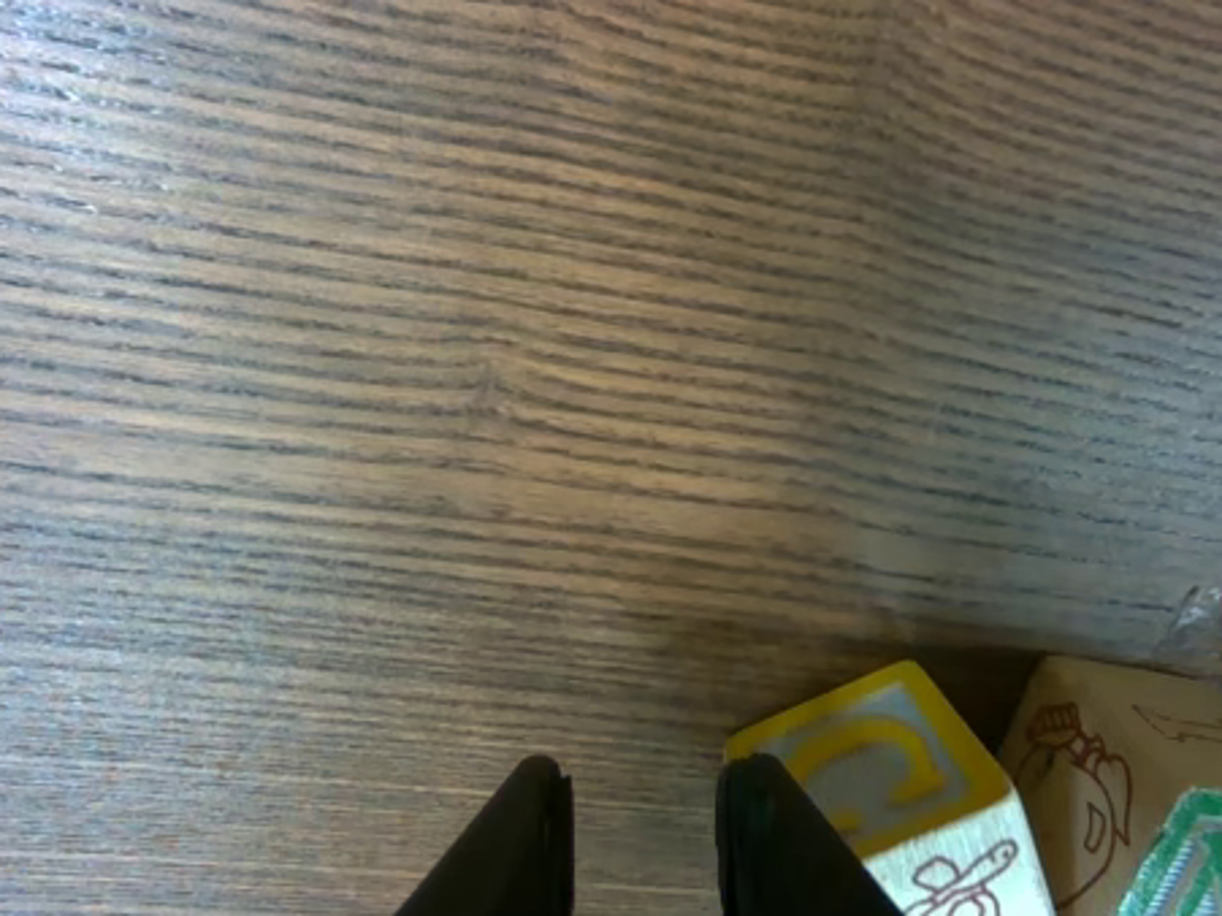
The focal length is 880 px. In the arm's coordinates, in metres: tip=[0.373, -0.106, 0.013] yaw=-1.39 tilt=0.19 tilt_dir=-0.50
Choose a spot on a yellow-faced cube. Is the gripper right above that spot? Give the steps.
Yellow-faced cube: at (887, 760)
Going straight down, the gripper lands at: (629, 684)
Gap right in the image ≈ 0.031 m
Gap up in the image ≈ -0.004 m
Image right, in the arm's axes = (cos(yaw), sin(yaw)) = (cos(-1.39), sin(-1.39)) = (0.180, -0.984)
Image up, in the arm's axes = (-sin(yaw), cos(yaw)) = (0.984, 0.180)
Move = gap right × image right + gap up × image up = 0.031 × (0.180, -0.984) + (-0.004) × (0.984, 0.180) = (0.002, -0.031) m
Goal = tip + move = (0.373, -0.106) + (0.002, -0.031) = (0.375, -0.137) m
Distance to move = √(0.002² + (-0.031)²) = 0.031 m
Lined up (within 0.02 m)? 0.031 ≥ 0.02, so no
